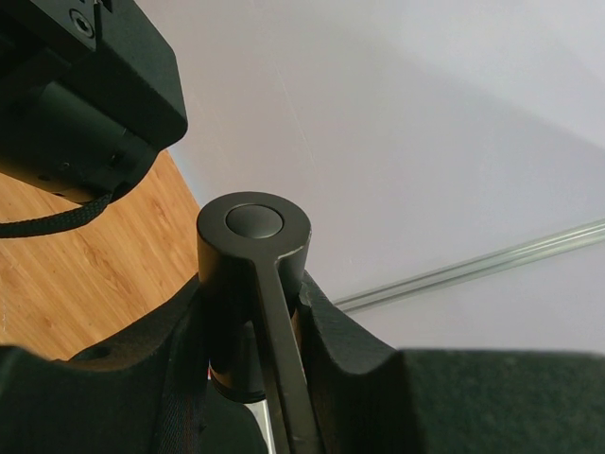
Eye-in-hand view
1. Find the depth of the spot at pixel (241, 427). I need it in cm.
45.7 centimeters
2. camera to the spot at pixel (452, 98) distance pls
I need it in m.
0.725 meters
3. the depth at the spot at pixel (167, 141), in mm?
147 millimeters
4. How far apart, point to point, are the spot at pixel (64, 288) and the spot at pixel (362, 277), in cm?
65.0 centimeters
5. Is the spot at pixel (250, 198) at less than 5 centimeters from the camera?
no
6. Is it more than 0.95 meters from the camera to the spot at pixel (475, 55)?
no
